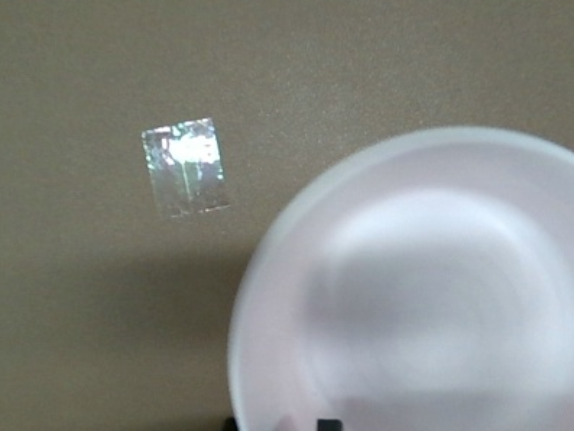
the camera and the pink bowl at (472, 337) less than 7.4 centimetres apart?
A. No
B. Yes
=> A
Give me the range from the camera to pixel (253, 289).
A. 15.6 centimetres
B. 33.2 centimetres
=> A
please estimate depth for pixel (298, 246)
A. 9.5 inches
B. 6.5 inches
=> B
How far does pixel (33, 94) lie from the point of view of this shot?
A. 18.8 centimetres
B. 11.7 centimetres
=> A
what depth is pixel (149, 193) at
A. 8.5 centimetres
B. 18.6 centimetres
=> B
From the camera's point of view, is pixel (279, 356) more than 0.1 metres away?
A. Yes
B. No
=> A
